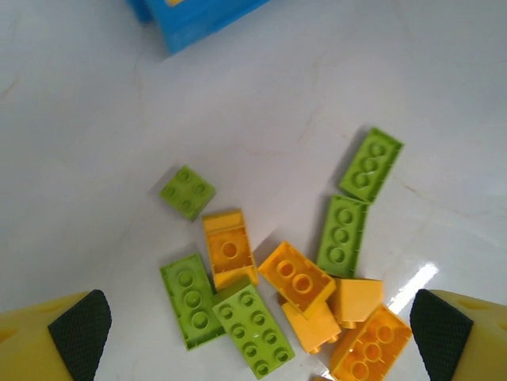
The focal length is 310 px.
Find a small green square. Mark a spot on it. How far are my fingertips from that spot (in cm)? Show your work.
Where the fingertips would meet: at (259, 306), depth ~ 9.4 cm
Small green square: at (187, 191), depth ~ 24.2 cm
Forward = object depth - fingertip depth = 24.2 - 9.4 = 14.8 cm
Right of the fingertips ~ -5.3 cm
Down from the fingertips ~ -3.4 cm
Total distance = sqrt(forward**2 + right**2 + down**2) = sqrt(14.8**2 + (-5.3)**2 + (-3.4)**2) = 16.1 cm
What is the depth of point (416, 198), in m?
0.273
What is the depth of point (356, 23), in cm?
31.0
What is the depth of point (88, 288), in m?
0.239
